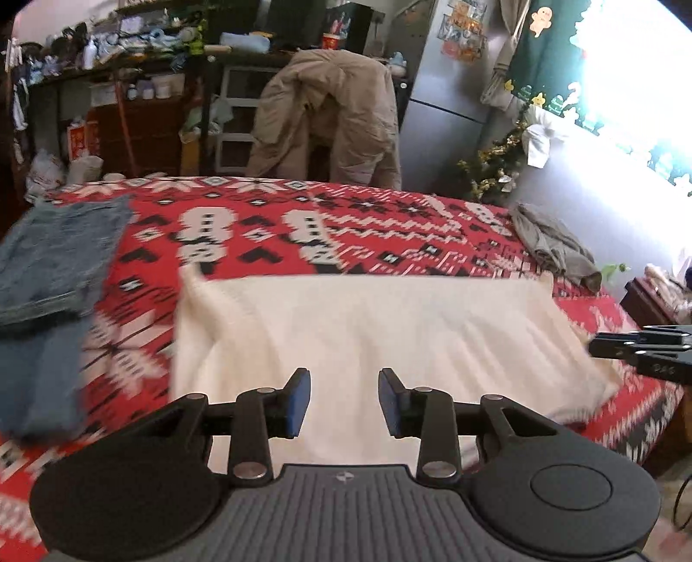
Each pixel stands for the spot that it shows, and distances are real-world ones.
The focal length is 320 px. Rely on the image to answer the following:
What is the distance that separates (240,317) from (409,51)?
1.71 metres

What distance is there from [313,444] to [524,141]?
1.61 metres

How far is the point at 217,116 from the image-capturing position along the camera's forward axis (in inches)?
54.89

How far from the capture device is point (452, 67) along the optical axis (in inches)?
48.88

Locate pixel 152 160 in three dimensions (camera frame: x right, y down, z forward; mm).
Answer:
(-991, -721, 1314)

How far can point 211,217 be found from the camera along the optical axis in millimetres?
360

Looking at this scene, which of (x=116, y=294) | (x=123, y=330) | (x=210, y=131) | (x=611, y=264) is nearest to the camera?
(x=123, y=330)

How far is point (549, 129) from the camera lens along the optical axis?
109.6 centimetres

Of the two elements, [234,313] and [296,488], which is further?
[234,313]

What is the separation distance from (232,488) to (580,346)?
1.233 feet

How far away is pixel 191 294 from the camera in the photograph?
0.747ft

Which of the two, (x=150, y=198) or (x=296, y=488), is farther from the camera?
(x=150, y=198)

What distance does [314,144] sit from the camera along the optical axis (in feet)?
3.63

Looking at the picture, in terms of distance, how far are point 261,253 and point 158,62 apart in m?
1.54

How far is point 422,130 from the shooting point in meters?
1.46

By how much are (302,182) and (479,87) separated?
4.915 feet

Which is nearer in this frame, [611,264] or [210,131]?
[611,264]

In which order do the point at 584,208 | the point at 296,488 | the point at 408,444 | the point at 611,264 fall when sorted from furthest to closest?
the point at 584,208
the point at 611,264
the point at 408,444
the point at 296,488

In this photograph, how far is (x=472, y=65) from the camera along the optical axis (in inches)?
48.80

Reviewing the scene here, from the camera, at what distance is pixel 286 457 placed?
16.0 centimetres

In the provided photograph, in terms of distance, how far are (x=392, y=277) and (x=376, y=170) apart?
0.97 m

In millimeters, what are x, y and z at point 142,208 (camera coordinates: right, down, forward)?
(-263, -121, 345)

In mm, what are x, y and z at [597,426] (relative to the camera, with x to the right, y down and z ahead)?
(255, 126, 233)
